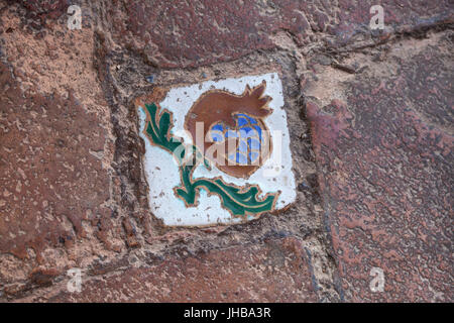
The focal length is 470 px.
From where the picture was taken, the azulejo tile at [216, 151] is about 19.1 centimeters away.
From the viewpoint of this photo, the spot at [190, 151] is 19.3 centimeters away.
The distance from the camera to the spot at [5, 102] is 19.2 centimeters.
